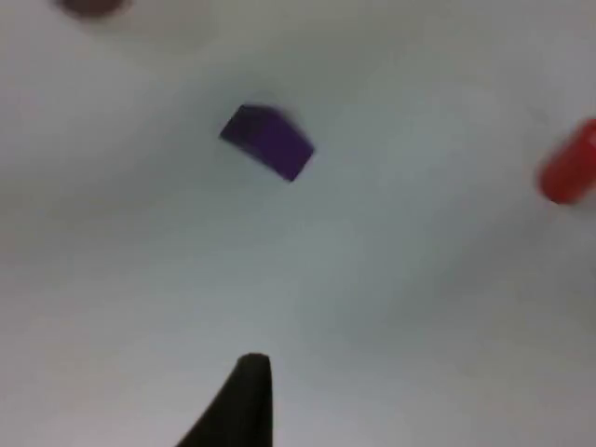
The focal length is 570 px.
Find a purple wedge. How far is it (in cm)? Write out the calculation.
Position in the image: (268, 142)
Edge pixels: (234, 114), (307, 161)
Size in pixels = sqrt((307 - 234)^2 + (161 - 114)^2) = 87 px
True size: about 5.8 cm
Distance = focal length * true size / size in pixels = 570 * 5.8 / 87 = 38.0 cm
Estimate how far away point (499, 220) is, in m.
0.352
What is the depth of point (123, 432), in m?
0.324
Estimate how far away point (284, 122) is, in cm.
34.8
